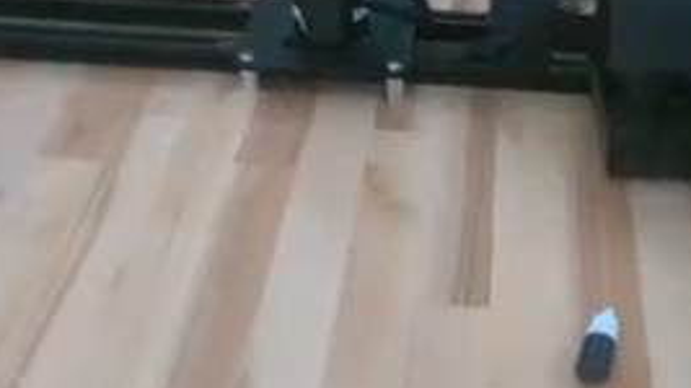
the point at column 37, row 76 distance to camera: 26.8 inches.
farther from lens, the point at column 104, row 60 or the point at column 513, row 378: The point at column 104, row 60.
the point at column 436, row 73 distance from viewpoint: 25.3 inches.
